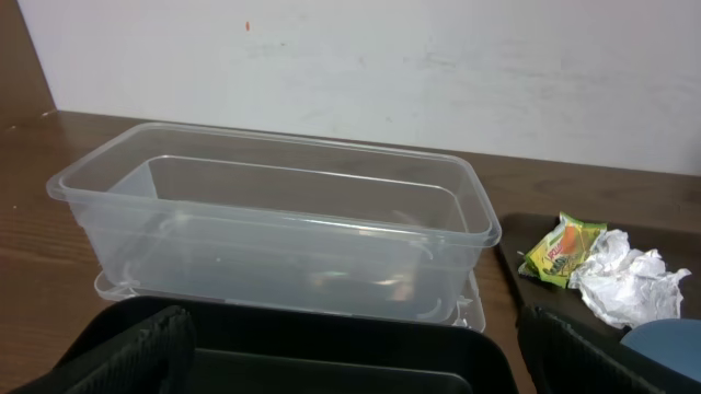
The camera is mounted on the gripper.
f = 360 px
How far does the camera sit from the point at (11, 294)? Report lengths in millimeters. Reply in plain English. It's about 289 millimetres away.
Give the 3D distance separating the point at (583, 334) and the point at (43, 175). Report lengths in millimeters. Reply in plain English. About 576 millimetres, straight-line.
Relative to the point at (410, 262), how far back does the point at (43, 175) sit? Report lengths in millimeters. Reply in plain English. It's 184 millimetres farther away.
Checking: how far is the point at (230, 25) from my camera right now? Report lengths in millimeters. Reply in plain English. Estimated at 529 millimetres.
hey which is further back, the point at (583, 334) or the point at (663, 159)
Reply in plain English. The point at (663, 159) is more distant.
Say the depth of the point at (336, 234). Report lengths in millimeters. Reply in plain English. About 243 millimetres.
